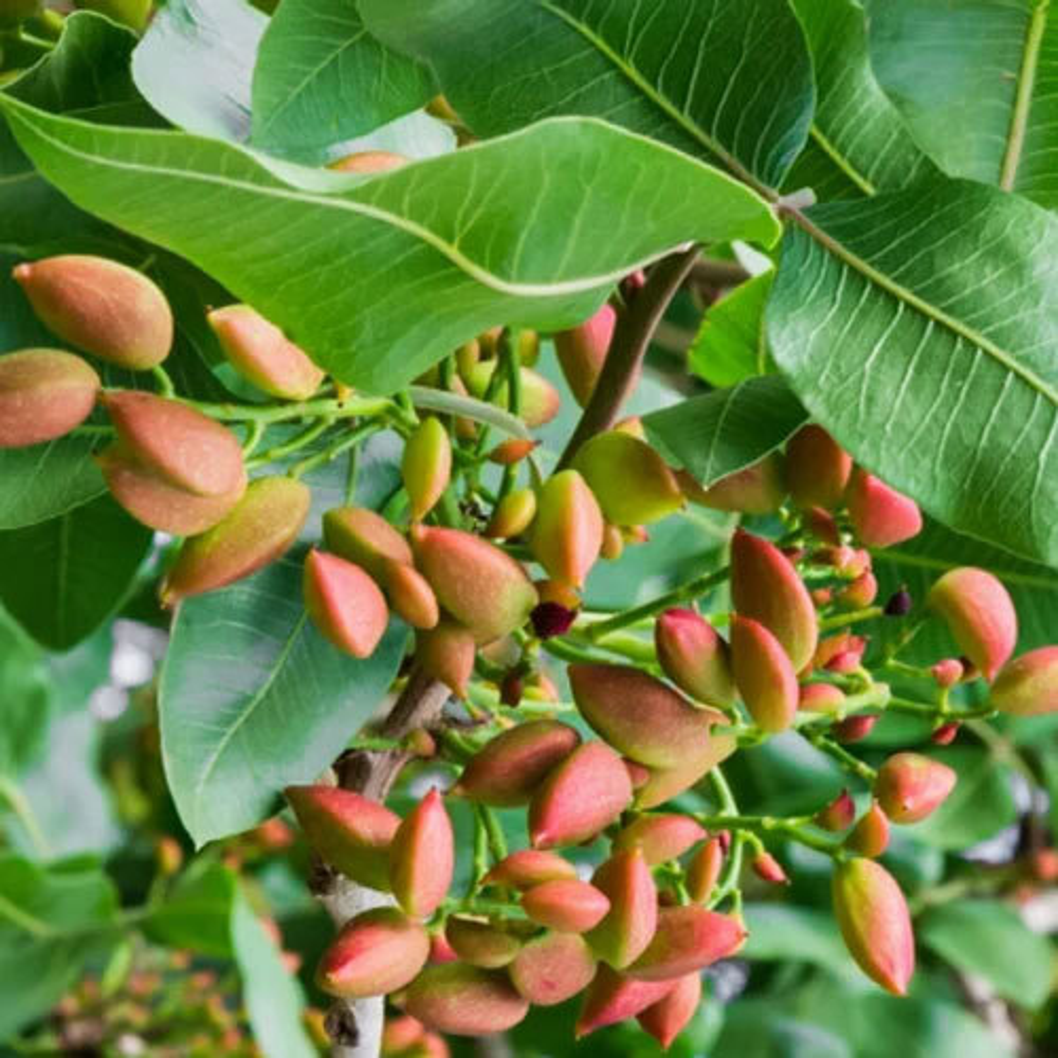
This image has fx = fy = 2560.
Planning a pinch grasp on the reddish pink fruit @ (874, 923): how wide is it? Tell me briefly.
The reddish pink fruit @ (874, 923): about 1 cm.
How long do you think the reddish pink fruit @ (874, 923) is? Tell me briefly.
Roughly 2 cm at its longest.
Camera-to-green leaf @ (726, 428) range? Answer in a sentence.
The depth is 36 cm.
Roughly how long would you say the unripe pistachio @ (100, 307) is? Answer in a sentence.
I'd guess 2 cm.
